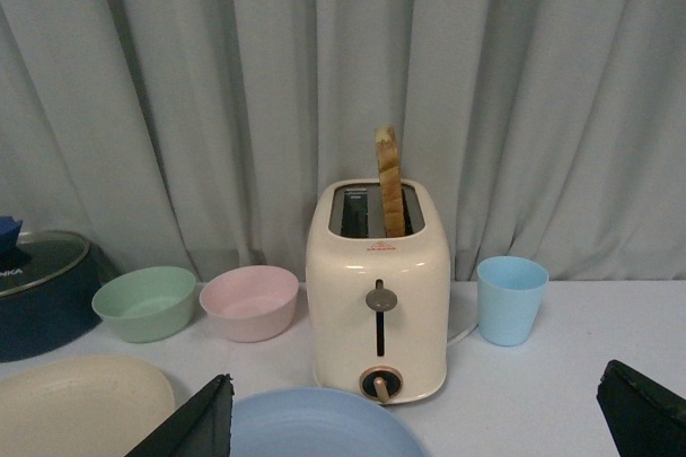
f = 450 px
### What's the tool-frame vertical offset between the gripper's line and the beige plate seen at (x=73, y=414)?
down: 0.261 m

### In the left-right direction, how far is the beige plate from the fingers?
left: 0.286 m

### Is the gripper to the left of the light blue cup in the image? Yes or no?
yes

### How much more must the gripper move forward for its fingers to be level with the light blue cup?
0.322 m

